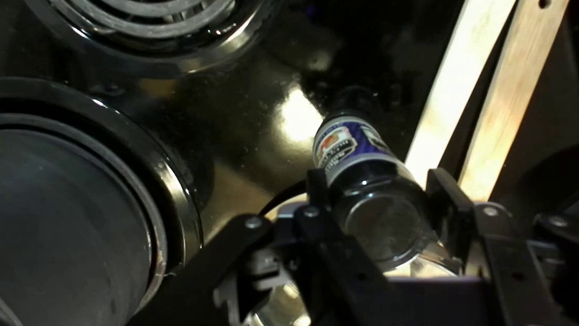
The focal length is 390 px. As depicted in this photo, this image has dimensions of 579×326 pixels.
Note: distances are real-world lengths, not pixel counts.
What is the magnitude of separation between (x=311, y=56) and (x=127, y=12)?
11.4cm

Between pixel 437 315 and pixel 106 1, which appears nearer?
pixel 437 315

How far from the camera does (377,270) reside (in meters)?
0.090

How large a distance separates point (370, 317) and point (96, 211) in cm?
21.2

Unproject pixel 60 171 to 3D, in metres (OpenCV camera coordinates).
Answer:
(-0.137, 0.005, 0.238)

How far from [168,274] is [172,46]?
0.564 ft

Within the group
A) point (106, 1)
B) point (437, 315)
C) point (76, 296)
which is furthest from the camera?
point (106, 1)

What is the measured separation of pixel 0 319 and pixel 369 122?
12.84 inches

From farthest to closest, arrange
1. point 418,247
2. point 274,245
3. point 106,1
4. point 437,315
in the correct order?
1. point 106,1
2. point 418,247
3. point 274,245
4. point 437,315

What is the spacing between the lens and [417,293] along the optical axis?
9.0 cm

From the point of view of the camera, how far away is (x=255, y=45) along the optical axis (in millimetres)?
243

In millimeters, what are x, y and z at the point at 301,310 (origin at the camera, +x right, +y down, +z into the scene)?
(10, 121, 317)

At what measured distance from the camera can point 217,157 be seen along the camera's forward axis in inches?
10.87

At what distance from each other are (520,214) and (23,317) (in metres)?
0.293

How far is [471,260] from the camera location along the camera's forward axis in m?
0.111

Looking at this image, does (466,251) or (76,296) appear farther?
(76,296)

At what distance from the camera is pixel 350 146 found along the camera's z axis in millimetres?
181

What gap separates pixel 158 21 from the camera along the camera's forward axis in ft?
0.777

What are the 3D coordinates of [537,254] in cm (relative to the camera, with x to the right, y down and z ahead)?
(7.3, 2.7, 11.0)

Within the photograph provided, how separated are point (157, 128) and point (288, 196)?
10.3cm

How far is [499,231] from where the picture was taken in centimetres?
10.6

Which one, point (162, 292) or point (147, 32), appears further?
point (147, 32)

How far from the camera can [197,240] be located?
300 millimetres
